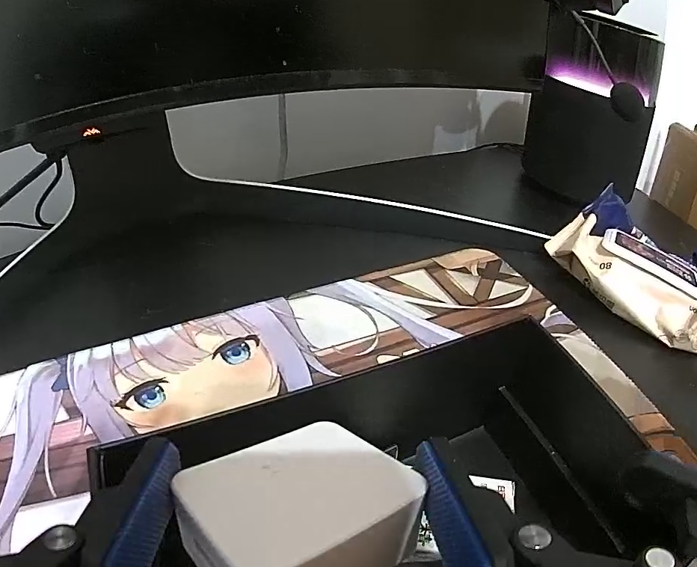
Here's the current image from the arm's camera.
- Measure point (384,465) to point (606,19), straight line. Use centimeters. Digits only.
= 43.2
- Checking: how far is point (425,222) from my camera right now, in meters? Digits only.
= 0.366
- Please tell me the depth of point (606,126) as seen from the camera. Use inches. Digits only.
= 14.6
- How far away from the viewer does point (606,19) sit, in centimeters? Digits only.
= 32.4
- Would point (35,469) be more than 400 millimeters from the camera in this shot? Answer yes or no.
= no
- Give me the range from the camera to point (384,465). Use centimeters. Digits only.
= 10.6
